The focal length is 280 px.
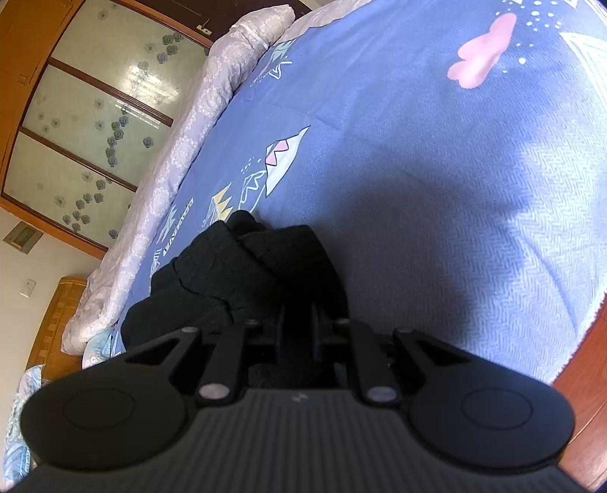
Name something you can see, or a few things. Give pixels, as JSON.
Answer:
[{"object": "black pants", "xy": [242, 272]}]

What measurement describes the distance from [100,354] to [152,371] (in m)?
1.407

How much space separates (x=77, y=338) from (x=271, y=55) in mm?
1661

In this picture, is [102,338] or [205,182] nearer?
[205,182]

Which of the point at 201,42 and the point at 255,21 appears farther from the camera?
the point at 201,42

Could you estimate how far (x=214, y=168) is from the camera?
26.13 inches

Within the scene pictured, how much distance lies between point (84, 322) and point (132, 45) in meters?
1.944

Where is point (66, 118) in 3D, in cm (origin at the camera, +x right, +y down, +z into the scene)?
(-185.9, -105.4, 159.0)

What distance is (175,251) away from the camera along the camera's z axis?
0.666 meters

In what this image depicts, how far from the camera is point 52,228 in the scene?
200.8 centimetres

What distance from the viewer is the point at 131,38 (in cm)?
140.8

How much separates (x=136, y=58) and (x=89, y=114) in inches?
23.65

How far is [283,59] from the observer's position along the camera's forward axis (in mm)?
611

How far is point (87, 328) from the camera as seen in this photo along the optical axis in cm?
117.8

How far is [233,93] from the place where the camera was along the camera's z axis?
887 mm

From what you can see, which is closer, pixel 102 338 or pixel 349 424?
pixel 349 424

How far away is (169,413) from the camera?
0.153 ft

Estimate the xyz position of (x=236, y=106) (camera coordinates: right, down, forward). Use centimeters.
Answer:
(-16.4, -42.2, 76.9)
